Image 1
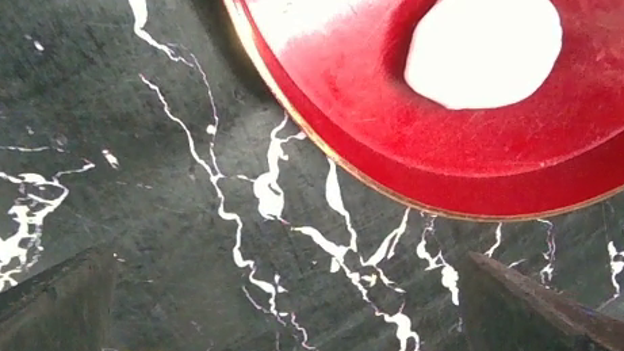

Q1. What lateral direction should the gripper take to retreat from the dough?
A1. Left.

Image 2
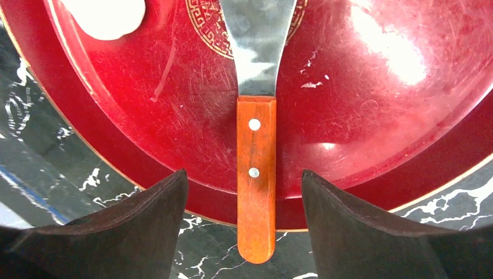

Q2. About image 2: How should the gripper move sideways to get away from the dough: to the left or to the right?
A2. Right.

